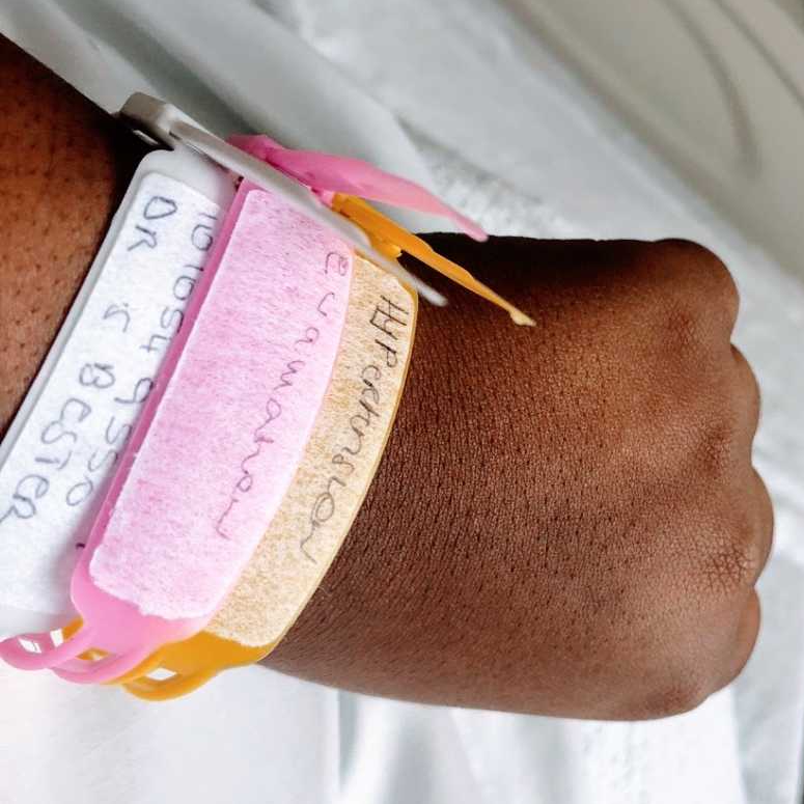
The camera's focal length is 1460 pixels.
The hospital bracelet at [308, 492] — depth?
About 218 millimeters from the camera.
